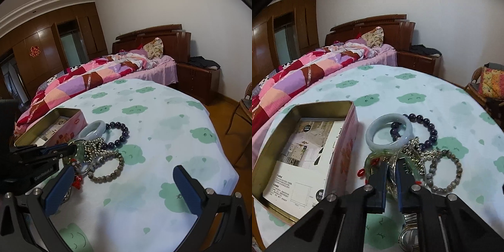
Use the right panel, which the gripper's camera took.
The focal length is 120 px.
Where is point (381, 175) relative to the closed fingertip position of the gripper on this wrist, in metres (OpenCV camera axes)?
(-0.010, -0.002, -0.034)

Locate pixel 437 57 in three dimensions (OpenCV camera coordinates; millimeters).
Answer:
(730, -906, 1208)

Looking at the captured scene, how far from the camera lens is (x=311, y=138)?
200 mm

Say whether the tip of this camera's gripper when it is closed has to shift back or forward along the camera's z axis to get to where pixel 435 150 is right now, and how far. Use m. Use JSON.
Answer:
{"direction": "forward", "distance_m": 0.033}

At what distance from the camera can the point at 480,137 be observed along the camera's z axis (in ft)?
0.539

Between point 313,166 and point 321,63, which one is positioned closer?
point 313,166

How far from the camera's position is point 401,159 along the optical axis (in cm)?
12.3

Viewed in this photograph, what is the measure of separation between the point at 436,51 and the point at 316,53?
152.9 cm

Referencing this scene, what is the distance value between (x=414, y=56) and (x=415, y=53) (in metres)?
0.085

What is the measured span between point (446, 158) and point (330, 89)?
34.3 centimetres

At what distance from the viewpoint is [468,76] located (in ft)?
4.156

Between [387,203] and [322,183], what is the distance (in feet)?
0.300

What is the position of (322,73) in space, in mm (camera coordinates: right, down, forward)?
(-459, -428, 830)

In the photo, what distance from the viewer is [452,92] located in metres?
0.272

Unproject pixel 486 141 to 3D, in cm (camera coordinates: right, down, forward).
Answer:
(20.2, 2.6, 15.3)

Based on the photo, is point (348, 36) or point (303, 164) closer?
point (303, 164)

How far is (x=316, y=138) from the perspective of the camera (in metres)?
0.198

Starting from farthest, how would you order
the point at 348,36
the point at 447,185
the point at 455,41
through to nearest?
the point at 348,36, the point at 455,41, the point at 447,185

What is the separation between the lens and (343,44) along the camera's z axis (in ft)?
5.423

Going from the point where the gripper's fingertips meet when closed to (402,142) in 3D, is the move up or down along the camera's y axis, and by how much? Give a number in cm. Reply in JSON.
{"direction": "up", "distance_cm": 2.2}

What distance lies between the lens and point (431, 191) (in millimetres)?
121

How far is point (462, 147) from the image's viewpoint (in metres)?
0.159

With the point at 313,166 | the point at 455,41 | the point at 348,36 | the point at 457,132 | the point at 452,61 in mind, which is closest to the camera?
the point at 313,166

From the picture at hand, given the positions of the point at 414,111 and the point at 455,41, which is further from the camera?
the point at 455,41

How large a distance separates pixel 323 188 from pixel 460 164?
19.5 centimetres

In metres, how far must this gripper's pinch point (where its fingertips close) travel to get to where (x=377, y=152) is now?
0.024

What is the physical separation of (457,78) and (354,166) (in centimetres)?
191.0
